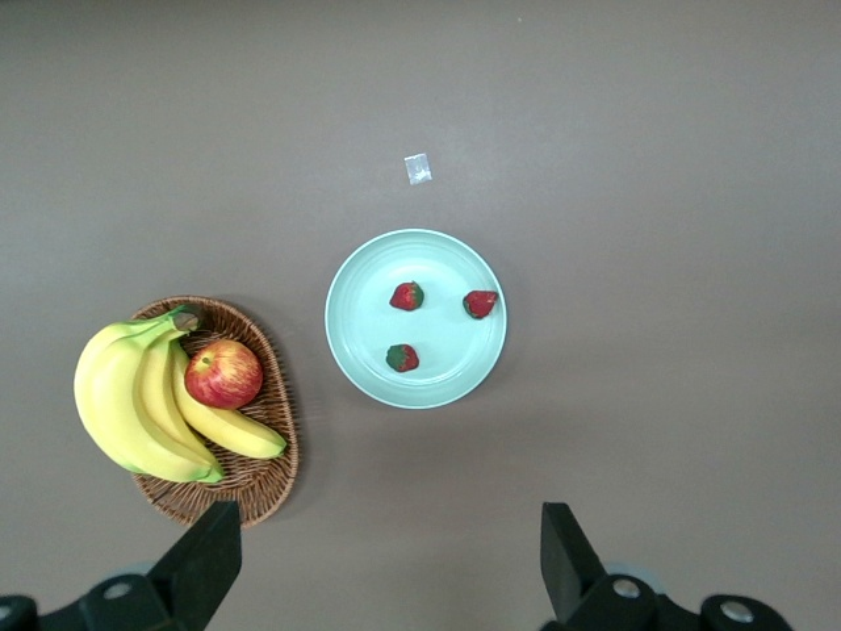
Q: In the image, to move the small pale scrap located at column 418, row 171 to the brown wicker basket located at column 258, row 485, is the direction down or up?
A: down
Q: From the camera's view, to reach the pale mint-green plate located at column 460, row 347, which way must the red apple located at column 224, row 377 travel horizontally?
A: right
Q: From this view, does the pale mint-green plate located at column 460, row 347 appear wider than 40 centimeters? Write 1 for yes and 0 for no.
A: 0
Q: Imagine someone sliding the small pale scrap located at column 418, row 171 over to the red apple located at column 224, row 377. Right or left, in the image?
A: left
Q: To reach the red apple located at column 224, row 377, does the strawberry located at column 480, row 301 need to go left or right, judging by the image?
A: left
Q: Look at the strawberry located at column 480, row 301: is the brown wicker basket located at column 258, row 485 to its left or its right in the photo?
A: left
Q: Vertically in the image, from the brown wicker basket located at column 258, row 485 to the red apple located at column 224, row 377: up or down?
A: up
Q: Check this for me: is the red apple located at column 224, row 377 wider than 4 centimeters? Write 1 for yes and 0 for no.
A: 1
